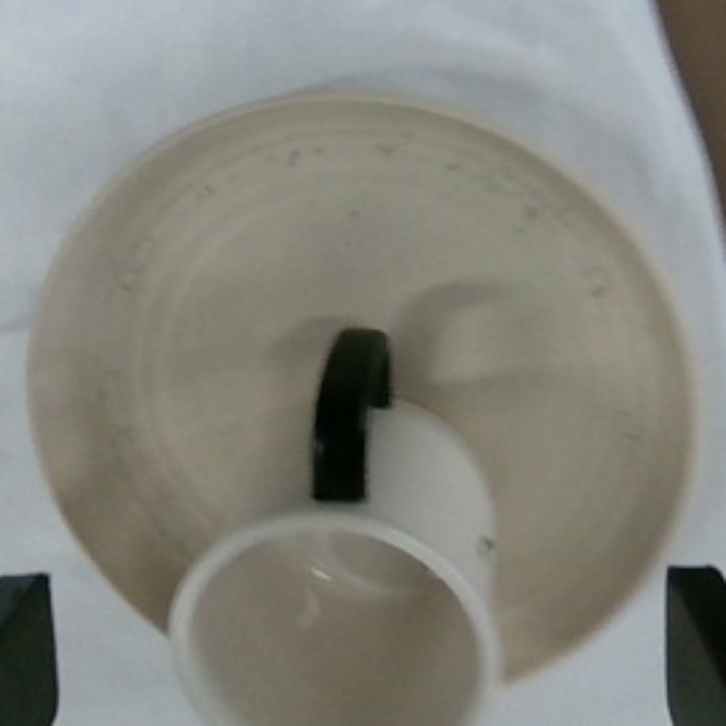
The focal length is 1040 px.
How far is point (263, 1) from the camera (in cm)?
33.7
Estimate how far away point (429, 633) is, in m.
0.35
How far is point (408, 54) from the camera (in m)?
0.34
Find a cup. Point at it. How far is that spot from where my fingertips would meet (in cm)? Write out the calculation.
Where the fingertips would meet: at (361, 588), depth ≈ 16.4 cm
Cup: at (330, 628), depth ≈ 36.3 cm
Forward = object depth − fingertip depth = 36.3 − 16.4 = 19.9 cm
Right of the fingertips ≈ -2.4 cm
Down from the fingertips ≈ 8.7 cm
Distance = √(forward² + right² + down²) = √(19.9² + (-2.4)² + 8.7²) = 21.9 cm
